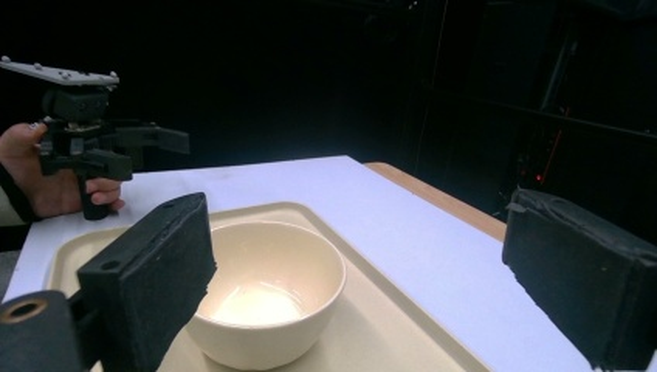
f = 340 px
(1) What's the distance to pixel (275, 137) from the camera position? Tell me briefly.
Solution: From where the picture was taken, pixel (275, 137) is about 49.3 in away.
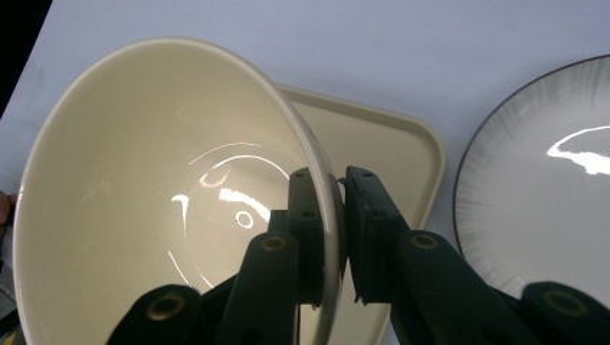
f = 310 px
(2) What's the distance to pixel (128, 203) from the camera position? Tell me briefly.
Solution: From where the picture was taken, pixel (128, 203) is about 6.8 in away.
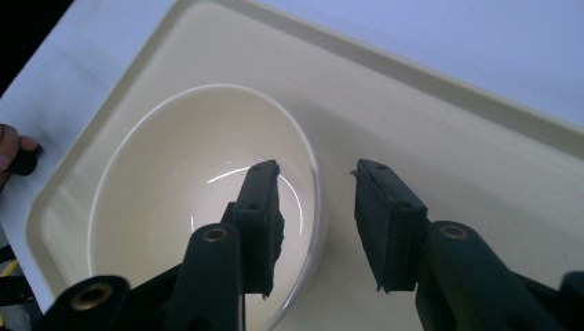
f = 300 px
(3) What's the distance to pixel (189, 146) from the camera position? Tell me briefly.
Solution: From where the picture was taken, pixel (189, 146) is about 6.8 in away.
